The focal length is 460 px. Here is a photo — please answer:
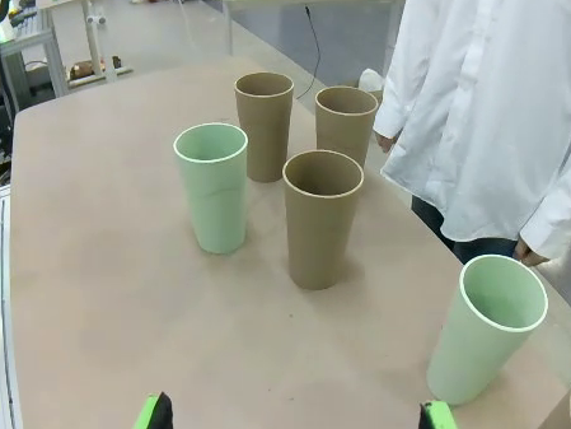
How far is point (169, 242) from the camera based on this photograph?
0.632m

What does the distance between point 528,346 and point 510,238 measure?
1.066 ft

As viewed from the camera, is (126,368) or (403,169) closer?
(126,368)

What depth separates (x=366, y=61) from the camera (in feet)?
11.067

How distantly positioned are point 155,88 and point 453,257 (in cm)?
76.1

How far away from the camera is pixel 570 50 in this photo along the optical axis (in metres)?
0.545

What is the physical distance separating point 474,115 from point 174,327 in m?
0.578

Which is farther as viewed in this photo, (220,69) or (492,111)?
(220,69)

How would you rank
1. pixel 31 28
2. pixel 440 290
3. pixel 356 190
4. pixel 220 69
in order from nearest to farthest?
pixel 356 190, pixel 440 290, pixel 220 69, pixel 31 28

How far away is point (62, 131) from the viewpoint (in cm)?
88.1

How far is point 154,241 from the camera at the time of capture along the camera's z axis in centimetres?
63.4

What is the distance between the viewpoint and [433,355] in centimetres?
45.1

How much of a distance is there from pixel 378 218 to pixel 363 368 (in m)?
0.259

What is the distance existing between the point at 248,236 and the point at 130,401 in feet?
0.938

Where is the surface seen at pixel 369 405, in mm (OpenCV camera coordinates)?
(91, 201, 450)

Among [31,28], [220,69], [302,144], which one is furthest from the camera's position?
[31,28]

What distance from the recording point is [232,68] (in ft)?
3.572

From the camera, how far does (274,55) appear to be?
347.8 centimetres

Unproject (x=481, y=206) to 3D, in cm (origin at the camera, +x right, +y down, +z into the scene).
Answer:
(35.0, -1.9, 76.5)

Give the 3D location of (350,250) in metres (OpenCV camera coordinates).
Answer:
(0.090, 0.048, 0.625)

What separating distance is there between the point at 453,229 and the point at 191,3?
16.483 feet

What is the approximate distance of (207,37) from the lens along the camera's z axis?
154.54 inches

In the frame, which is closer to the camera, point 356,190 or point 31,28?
point 356,190
